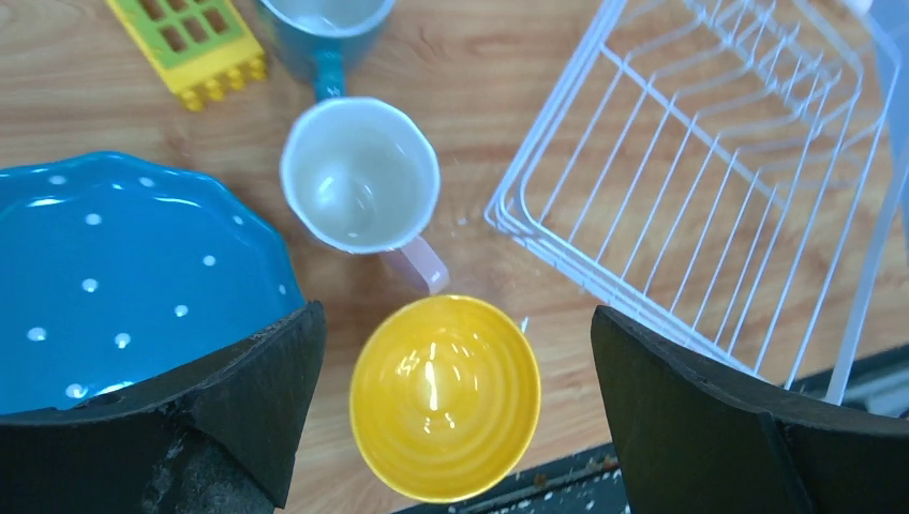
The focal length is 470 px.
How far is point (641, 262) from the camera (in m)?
0.436
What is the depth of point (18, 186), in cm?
24.2
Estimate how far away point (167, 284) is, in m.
0.271
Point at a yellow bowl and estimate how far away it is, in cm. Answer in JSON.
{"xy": [446, 372], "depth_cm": 31.0}
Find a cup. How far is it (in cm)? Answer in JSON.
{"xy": [361, 179], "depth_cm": 34.0}
